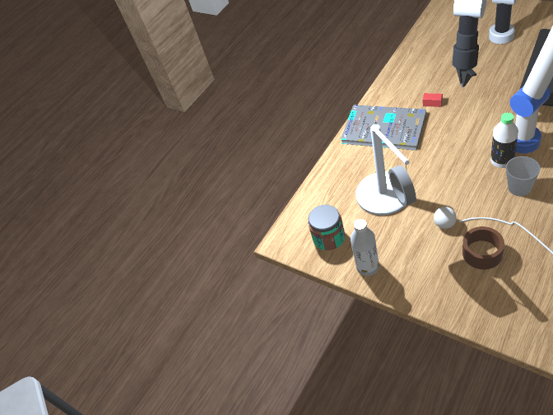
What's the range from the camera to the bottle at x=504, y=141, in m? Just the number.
1.48
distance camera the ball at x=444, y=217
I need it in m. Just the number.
1.44
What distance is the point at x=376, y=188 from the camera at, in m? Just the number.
1.59
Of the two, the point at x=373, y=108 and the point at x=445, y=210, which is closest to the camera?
point at x=445, y=210
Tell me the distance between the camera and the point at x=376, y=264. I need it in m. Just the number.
1.42
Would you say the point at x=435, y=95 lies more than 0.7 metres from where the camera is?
Yes
